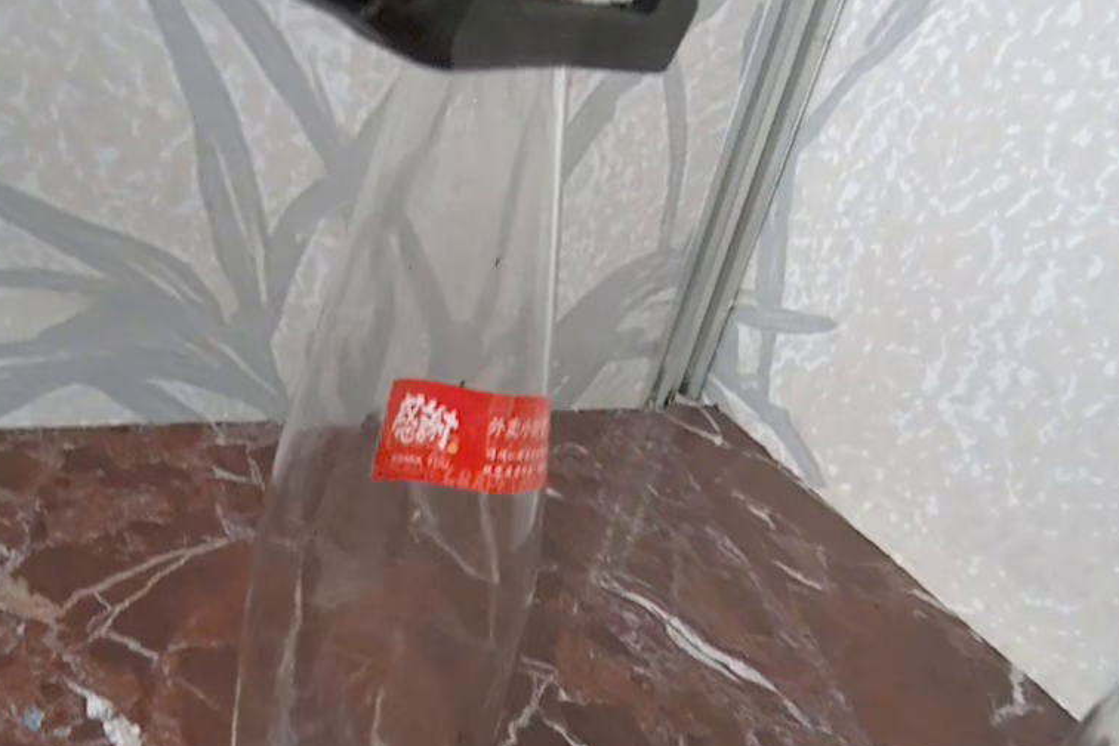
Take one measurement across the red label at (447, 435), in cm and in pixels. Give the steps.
Real size: about 3.6 cm
Opposite edges: (384, 428), (546, 446)
Apparent size = sqrt((546 - 384)^2 + (446 - 428)^2) = 163 px
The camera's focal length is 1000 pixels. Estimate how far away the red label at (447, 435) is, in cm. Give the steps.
Depth = focal length * real size / apparent size = 1000 * 3.6 / 163 = 22.1 cm
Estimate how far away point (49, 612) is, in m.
0.419
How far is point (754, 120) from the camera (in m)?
0.682
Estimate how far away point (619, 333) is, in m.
0.757
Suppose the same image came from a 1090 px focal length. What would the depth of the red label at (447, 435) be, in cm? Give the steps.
Depth = focal length * real size / apparent size = 1090 * 3.6 / 163 = 24.1 cm
